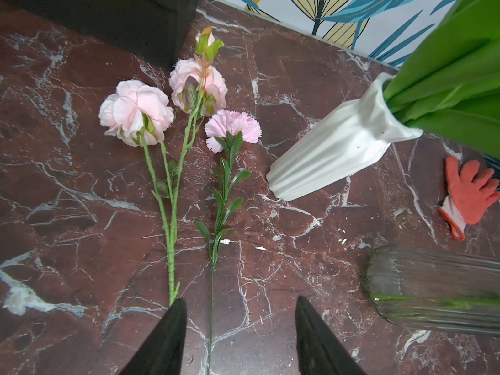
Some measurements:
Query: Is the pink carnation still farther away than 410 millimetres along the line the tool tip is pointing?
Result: no
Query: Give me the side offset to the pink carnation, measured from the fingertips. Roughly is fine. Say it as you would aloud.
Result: nine millimetres to the left
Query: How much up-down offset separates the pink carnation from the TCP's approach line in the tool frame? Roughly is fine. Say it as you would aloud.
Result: twenty-eight millimetres up
